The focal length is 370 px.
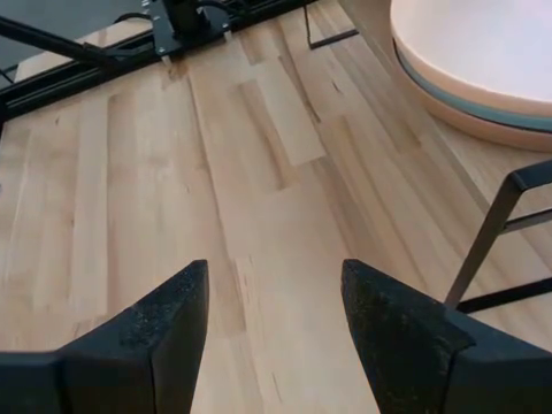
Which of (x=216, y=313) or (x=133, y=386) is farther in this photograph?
(x=216, y=313)

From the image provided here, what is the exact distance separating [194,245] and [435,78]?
27.9cm

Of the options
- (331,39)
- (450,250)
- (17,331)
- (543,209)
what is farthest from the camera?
(331,39)

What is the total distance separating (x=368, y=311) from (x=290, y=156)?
14.07 inches

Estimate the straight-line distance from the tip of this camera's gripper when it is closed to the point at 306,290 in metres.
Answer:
0.25

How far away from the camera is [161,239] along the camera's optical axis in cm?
41.0

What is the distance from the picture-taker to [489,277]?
32.7 cm

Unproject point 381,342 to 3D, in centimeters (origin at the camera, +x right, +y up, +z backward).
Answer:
(2.3, -3.0, -8.5)

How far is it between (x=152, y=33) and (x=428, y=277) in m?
0.56

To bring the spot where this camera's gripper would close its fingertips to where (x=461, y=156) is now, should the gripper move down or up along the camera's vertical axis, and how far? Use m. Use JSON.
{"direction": "up", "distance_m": 0.048}

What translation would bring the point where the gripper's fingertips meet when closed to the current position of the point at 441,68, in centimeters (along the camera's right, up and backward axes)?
(8.8, 9.5, -10.1)

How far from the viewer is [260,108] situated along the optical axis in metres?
0.49

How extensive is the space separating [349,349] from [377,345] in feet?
0.81

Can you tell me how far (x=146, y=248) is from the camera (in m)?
0.41

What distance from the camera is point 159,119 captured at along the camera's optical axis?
0.52 m

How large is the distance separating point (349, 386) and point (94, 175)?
1.317 ft

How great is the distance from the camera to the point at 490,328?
0.07 meters

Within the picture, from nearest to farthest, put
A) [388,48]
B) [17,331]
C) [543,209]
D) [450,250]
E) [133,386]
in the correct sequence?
[133,386] < [543,209] < [388,48] < [450,250] < [17,331]

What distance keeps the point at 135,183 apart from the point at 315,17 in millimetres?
371

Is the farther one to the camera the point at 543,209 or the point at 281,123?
the point at 281,123

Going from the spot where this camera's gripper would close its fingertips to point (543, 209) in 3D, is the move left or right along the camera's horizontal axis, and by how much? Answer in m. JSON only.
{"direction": "right", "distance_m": 0.132}

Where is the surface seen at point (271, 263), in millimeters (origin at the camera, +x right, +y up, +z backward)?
(-5, -56, -370)

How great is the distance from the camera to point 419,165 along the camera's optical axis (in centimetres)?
40.0

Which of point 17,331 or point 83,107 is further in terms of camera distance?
point 83,107

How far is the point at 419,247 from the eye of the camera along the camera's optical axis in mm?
352

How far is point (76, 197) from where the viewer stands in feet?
1.55

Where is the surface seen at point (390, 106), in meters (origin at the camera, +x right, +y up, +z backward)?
(0.134, 0.118, -0.452)
